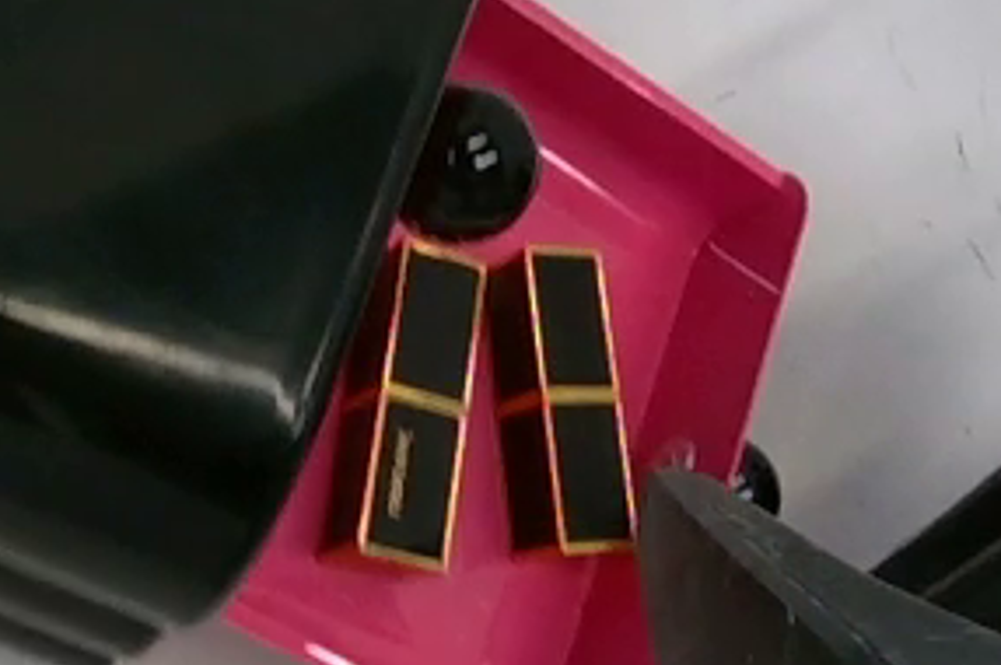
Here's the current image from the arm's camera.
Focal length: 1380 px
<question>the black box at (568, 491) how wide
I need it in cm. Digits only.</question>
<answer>2.8</answer>
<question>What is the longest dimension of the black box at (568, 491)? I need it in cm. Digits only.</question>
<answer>7.4</answer>
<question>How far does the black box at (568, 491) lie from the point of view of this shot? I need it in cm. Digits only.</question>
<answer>31.8</answer>
